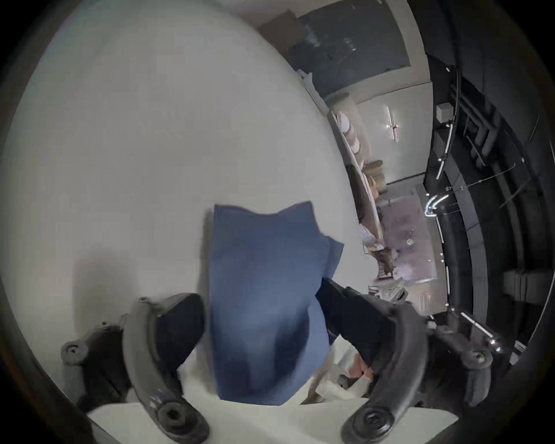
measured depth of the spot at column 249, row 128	19.7 centimetres
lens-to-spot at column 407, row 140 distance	297.6 centimetres
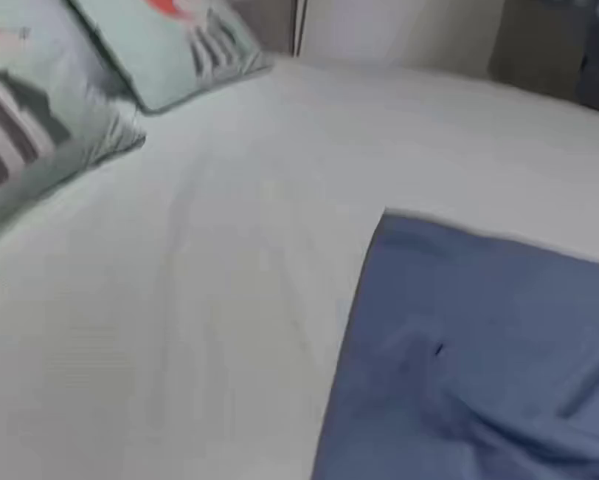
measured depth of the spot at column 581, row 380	21.0 centimetres
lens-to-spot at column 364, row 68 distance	104.8 centimetres
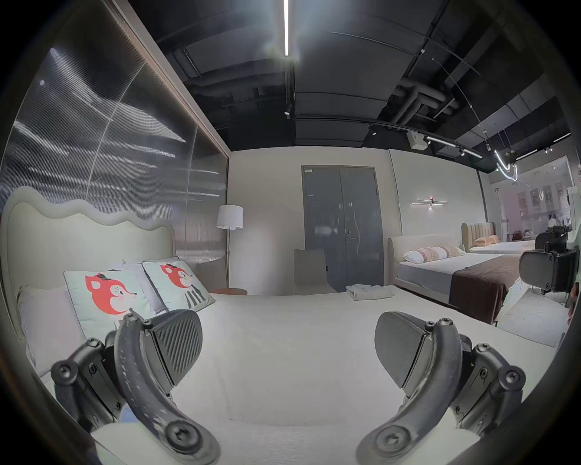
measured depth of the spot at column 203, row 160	213.4 centimetres
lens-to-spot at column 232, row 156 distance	304.3 centimetres
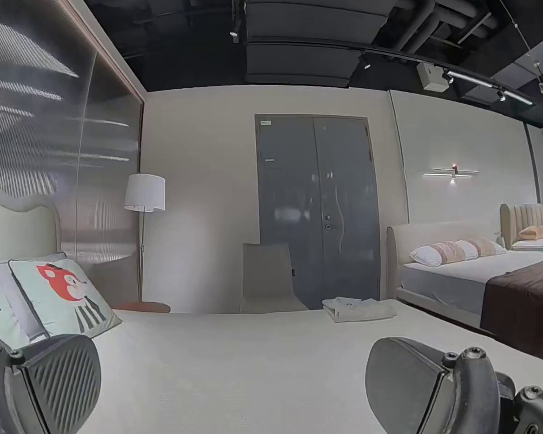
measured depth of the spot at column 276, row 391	58.3 centimetres
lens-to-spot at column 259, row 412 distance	49.1 centimetres
